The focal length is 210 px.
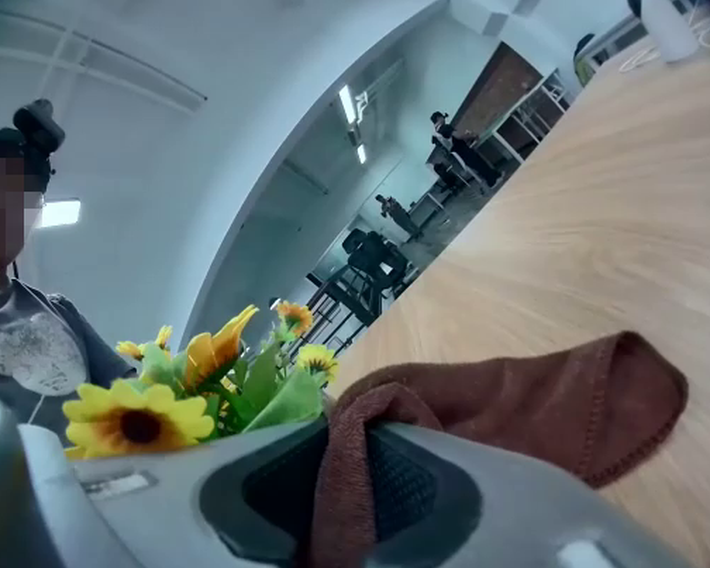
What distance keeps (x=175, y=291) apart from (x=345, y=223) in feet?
12.42

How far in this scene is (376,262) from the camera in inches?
103.83

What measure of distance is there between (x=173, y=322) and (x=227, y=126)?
8.193 ft

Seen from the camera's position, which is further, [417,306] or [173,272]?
[173,272]

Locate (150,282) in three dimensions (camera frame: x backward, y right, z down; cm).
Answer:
(-220.3, -274.9, -10.3)

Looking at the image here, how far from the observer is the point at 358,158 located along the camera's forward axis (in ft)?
15.23

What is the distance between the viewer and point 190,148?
5.929ft

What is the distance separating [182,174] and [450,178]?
4.95m

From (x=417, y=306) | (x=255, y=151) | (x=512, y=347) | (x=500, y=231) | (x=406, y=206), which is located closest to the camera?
(x=512, y=347)

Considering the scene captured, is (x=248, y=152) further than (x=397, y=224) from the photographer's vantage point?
No

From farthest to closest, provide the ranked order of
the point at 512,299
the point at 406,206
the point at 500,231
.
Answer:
the point at 406,206 > the point at 500,231 > the point at 512,299

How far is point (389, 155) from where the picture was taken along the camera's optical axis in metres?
4.55

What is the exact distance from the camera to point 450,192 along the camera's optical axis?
181.48 inches

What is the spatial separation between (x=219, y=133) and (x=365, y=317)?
245.5 centimetres

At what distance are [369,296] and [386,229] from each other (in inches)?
102.05

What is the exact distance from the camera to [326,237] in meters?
5.15

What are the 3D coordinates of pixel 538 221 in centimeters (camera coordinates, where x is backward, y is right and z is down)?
(-19.7, 20.5, -7.5)

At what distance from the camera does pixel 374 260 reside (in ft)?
8.61

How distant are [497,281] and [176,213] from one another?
2954 millimetres

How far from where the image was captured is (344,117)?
3463mm

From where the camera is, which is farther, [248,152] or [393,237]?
[393,237]

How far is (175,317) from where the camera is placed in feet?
7.62

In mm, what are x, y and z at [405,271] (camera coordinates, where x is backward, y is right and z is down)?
(-2699, 637, -167)
